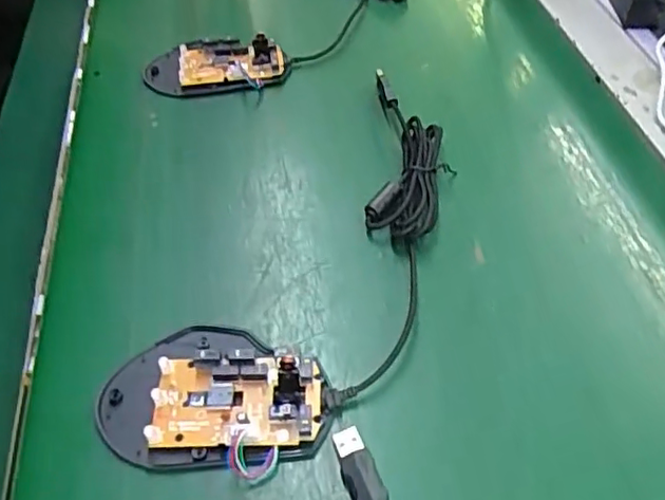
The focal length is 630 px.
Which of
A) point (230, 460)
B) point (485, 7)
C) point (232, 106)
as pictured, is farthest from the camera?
point (485, 7)

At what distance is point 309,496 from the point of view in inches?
11.24

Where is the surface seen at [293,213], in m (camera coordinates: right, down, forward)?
(-0.024, -0.023, 0.396)

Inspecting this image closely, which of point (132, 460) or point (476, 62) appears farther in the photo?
point (476, 62)

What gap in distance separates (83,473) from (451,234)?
0.767 feet

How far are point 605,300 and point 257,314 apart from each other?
19.4 cm

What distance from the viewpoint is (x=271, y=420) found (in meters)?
0.30

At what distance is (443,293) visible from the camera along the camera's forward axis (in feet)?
1.18

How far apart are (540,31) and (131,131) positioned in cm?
40.4

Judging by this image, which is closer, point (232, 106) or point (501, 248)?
point (501, 248)

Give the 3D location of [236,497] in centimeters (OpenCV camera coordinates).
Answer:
(-4.3, 11.0, 28.8)

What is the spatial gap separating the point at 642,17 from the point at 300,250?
35.5 cm

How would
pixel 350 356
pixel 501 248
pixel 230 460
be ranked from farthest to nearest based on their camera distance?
pixel 501 248 → pixel 350 356 → pixel 230 460

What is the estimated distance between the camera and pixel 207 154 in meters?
0.46

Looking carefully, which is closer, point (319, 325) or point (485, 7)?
point (319, 325)

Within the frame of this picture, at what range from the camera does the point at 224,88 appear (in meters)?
0.48

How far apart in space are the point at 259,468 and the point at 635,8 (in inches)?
17.97

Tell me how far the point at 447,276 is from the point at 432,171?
72 mm

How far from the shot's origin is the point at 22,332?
339 mm

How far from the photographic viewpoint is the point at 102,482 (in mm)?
294

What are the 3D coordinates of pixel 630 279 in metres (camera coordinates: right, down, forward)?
(0.171, 0.017, 0.359)

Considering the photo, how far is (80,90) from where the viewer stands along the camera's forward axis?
516 mm

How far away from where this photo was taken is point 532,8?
0.59 m
